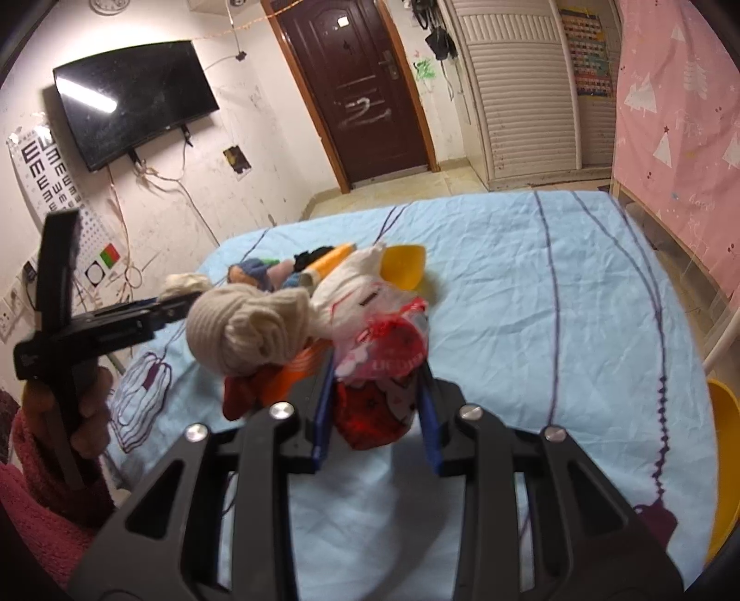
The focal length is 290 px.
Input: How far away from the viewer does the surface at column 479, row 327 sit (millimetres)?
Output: around 176 mm
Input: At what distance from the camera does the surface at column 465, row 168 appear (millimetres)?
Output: around 2175 mm
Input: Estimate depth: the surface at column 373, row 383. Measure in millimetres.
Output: around 96 mm
